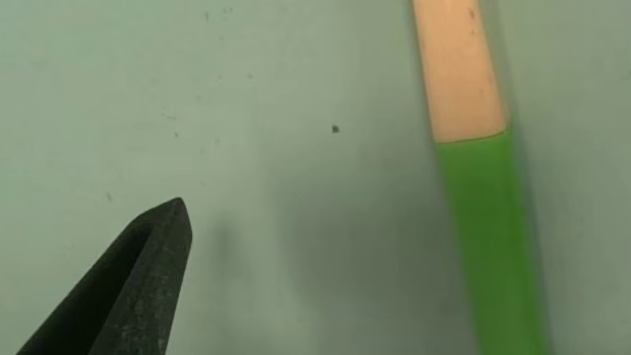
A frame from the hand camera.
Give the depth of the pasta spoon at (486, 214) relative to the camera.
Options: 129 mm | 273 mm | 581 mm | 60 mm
129 mm
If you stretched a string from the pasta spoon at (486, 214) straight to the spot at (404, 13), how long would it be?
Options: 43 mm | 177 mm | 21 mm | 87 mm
43 mm
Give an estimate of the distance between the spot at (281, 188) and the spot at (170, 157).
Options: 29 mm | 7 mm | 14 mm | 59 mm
29 mm
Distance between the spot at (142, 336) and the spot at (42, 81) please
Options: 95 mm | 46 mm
95 mm
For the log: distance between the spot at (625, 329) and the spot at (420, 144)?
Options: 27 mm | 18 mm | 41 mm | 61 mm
61 mm
